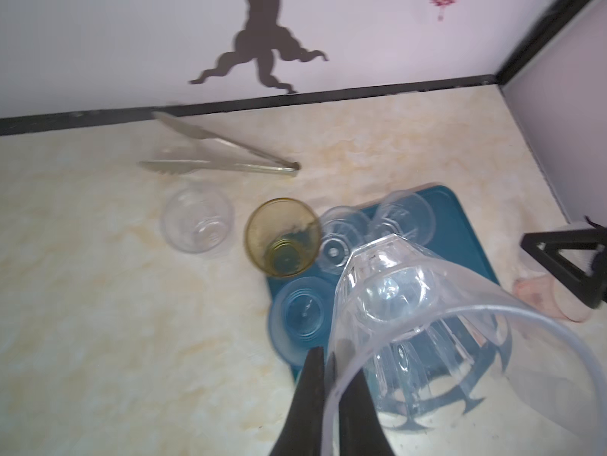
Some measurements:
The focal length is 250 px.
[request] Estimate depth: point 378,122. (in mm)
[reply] 504
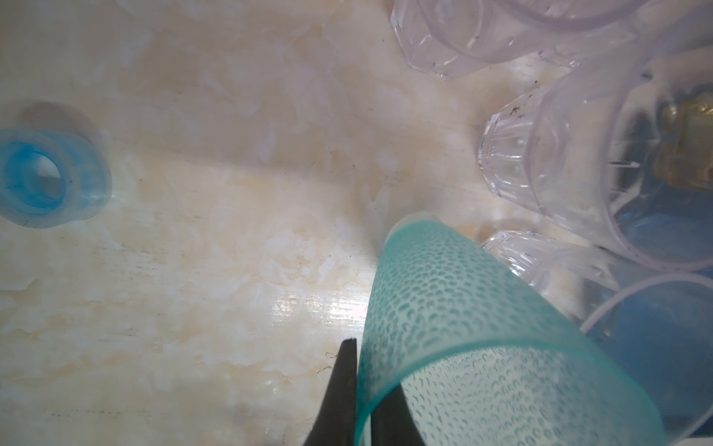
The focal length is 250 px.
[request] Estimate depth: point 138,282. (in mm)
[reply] 162
